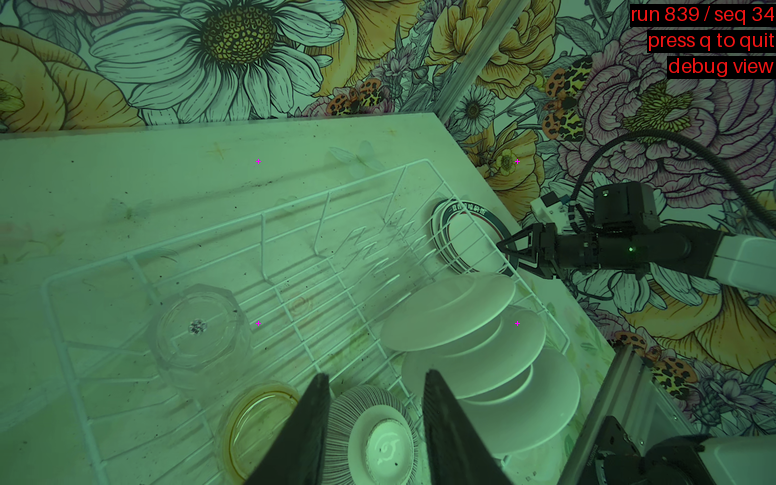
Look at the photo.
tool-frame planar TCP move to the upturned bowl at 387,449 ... 10 mm right and 194 mm down.
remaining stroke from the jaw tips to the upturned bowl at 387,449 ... 81 mm.
